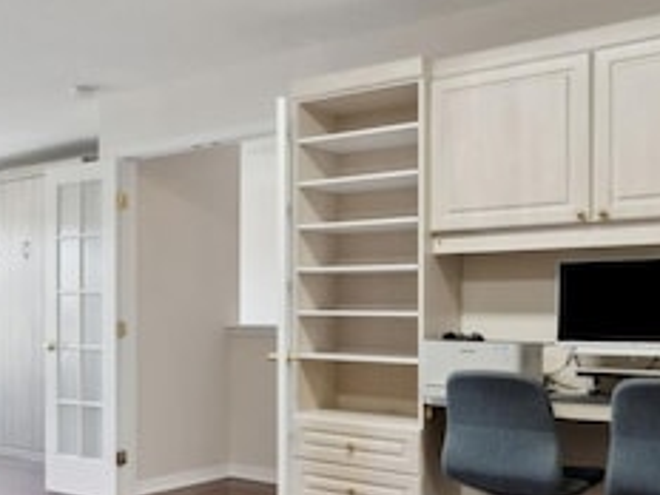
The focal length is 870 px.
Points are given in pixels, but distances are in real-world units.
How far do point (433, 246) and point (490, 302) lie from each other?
0.42m

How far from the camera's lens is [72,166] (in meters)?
5.85

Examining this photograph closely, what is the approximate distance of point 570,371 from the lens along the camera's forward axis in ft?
13.1

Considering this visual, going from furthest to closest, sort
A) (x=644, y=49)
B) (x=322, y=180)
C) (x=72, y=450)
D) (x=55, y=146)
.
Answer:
1. (x=55, y=146)
2. (x=72, y=450)
3. (x=322, y=180)
4. (x=644, y=49)

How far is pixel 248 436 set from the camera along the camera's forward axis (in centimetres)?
645

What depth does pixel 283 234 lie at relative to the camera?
4309mm

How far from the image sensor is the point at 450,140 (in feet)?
13.3

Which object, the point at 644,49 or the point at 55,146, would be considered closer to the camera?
the point at 644,49

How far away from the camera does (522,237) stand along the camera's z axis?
390 centimetres

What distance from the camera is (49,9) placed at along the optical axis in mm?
3969

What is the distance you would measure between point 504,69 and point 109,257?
9.03 ft

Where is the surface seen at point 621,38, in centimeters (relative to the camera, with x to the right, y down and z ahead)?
(106, -78, 371)

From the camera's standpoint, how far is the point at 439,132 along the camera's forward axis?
4077 millimetres

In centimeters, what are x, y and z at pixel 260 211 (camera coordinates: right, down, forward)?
(-59, -27, 699)

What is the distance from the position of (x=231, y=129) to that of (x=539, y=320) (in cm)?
203

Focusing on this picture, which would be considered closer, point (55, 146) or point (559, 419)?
point (559, 419)

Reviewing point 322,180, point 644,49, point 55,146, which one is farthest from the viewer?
point 55,146

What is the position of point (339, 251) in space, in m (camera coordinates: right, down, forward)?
(0.02, 0.03, 4.68)

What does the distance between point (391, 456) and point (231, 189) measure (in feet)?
10.4

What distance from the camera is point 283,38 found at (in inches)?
182

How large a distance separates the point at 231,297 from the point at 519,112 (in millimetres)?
3218

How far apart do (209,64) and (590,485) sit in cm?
295
